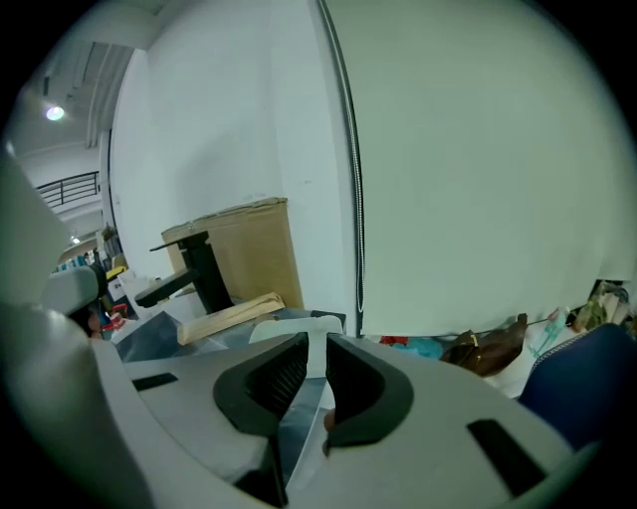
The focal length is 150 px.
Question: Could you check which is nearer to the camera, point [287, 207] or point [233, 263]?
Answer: point [287, 207]

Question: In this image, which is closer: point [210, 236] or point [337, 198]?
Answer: point [337, 198]

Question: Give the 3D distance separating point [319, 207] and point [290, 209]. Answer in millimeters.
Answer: roughly 53 millimetres

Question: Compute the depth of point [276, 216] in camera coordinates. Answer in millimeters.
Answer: roughly 246 millimetres

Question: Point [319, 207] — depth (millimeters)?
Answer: roughly 231 millimetres

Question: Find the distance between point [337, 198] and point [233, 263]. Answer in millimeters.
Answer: roughly 271 millimetres

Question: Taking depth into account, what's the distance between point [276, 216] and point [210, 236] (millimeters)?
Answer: roughly 212 millimetres

